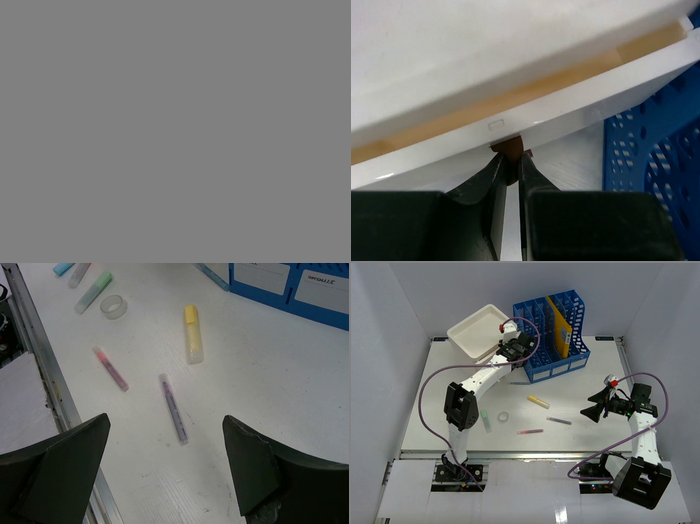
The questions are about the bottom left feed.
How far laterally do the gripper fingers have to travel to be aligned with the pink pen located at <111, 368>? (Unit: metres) 0.109 m to the left, more or less.
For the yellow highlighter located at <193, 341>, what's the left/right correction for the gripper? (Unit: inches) 1.4 in to the right, approximately.
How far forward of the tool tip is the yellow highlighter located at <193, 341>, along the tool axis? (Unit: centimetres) 21.3 cm forward.
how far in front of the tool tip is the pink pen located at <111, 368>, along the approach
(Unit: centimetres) That'd be 19.9 cm.
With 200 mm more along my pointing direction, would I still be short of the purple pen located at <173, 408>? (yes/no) No
